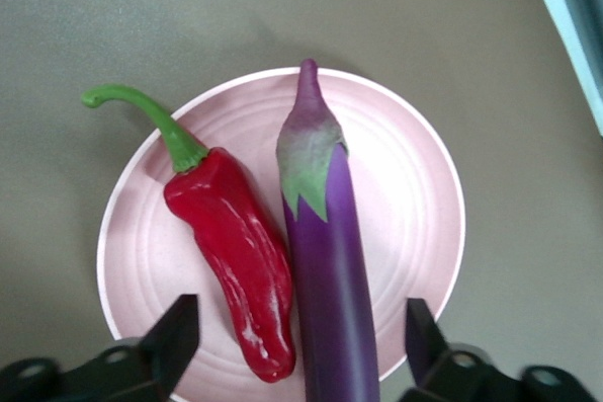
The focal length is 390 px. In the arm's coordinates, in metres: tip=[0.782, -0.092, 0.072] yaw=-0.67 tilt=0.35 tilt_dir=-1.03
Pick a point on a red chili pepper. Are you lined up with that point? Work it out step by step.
Red chili pepper: at (238, 251)
Going straight down, the gripper lands at: (282, 284)
Error right in the picture ≈ -0.021 m
Error up in the picture ≈ 0.022 m
Picture right, in the arm's axes = (cos(yaw), sin(yaw)) = (cos(-0.67), sin(-0.67)) = (0.784, -0.621)
Picture up, in the arm's axes = (-sin(yaw), cos(yaw)) = (0.621, 0.784)
Move = error right × picture right + error up × picture up = -0.021 × (0.784, -0.621) + 0.022 × (0.621, 0.784) = (-0.003, 0.030) m
Goal = tip + move = (0.782, -0.092) + (-0.003, 0.030) = (0.779, -0.062) m
Length of the move = √((-0.003)² + 0.030²) = 0.030 m
Lined up (within 0.02 m)? 0.030 ≥ 0.02, so no
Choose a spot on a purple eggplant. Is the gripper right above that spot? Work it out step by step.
Purple eggplant: at (330, 262)
Going straight down, the gripper lands at: (282, 284)
Error right in the picture ≈ 0.020 m
Error up in the picture ≈ 0.016 m
Picture right, in the arm's axes = (cos(yaw), sin(yaw)) = (cos(-0.67), sin(-0.67)) = (0.784, -0.621)
Picture up, in the arm's axes = (-sin(yaw), cos(yaw)) = (0.621, 0.784)
Move = error right × picture right + error up × picture up = 0.020 × (0.784, -0.621) + 0.016 × (0.621, 0.784) = (0.026, 0.000) m
Goal = tip + move = (0.782, -0.092) + (0.026, 0.000) = (0.808, -0.092) m
Length of the move = √(0.026² + 0.000²) = 0.026 m
Lined up (within 0.02 m)? 0.026 ≥ 0.02, so no
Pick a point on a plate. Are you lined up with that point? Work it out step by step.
Plate: at (405, 190)
Going straight down, the gripper lands at: (282, 284)
Error right in the picture ≈ 0.084 m
Error up in the picture ≈ 0.034 m
Picture right, in the arm's axes = (cos(yaw), sin(yaw)) = (cos(-0.67), sin(-0.67)) = (0.784, -0.621)
Picture up, in the arm's axes = (-sin(yaw), cos(yaw)) = (0.621, 0.784)
Move = error right × picture right + error up × picture up = 0.084 × (0.784, -0.621) + 0.034 × (0.621, 0.784) = (0.087, -0.026) m
Goal = tip + move = (0.782, -0.092) + (0.087, -0.026) = (0.869, -0.118) m
Length of the move = √(0.087² + (-0.026)²) = 0.091 m
Lined up (within 0.02 m)? 0.091 ≥ 0.02, so no
